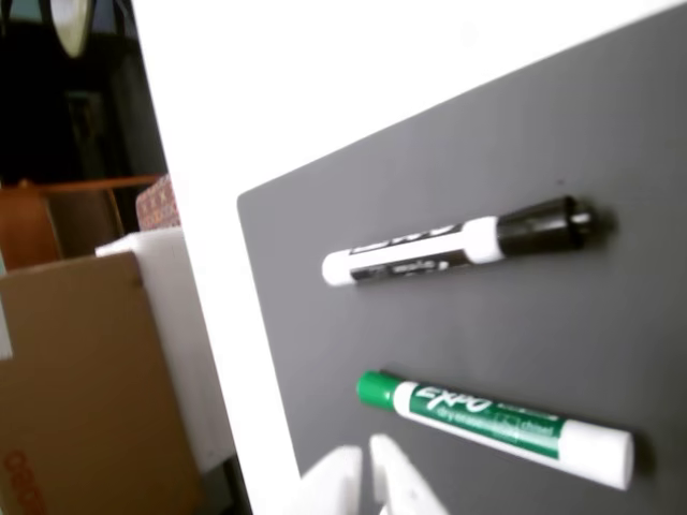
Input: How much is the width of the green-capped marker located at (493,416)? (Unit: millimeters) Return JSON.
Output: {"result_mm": 18}
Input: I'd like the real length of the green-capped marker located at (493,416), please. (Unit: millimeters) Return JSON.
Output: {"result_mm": 117}
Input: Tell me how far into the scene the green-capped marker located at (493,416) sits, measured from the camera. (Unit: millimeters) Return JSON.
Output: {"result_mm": 150}
